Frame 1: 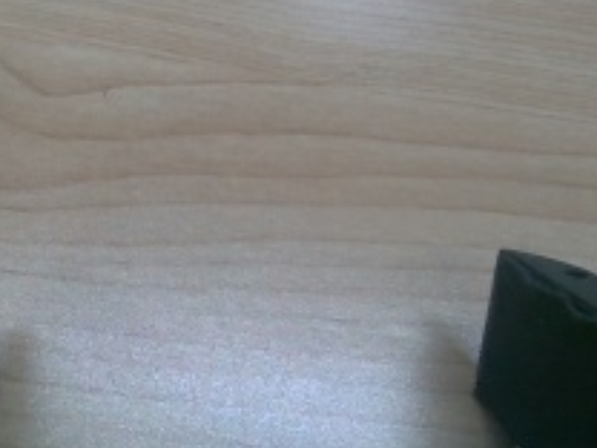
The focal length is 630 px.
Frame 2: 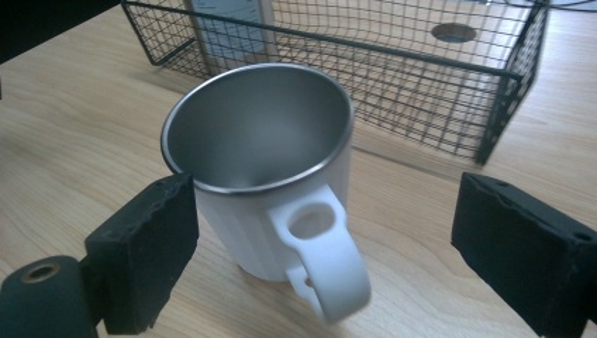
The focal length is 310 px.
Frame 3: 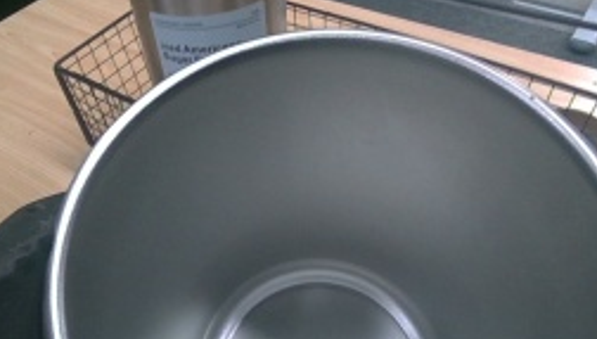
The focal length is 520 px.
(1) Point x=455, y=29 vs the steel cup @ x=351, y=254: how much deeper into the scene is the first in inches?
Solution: 59 in.
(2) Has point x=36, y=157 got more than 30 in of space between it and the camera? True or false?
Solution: False.
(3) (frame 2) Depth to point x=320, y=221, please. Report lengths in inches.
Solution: 5 in.
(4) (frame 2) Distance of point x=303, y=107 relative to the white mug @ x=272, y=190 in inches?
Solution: 3 in.
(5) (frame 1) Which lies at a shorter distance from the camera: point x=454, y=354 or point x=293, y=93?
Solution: Point x=454, y=354.
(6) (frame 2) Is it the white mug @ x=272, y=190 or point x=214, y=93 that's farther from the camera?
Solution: Point x=214, y=93.
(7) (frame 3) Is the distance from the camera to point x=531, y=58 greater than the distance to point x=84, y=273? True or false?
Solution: True.
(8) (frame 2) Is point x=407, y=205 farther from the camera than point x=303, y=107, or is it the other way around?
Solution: Point x=407, y=205.
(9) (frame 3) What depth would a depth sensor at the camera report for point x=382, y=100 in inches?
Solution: 4 in.
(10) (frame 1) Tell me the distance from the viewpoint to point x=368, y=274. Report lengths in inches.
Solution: 5 in.
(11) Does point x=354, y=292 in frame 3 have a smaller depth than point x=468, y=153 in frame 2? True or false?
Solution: True.
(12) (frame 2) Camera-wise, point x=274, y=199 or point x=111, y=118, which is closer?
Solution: Point x=274, y=199.
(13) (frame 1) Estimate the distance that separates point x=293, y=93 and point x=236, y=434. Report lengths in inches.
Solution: 3 in.
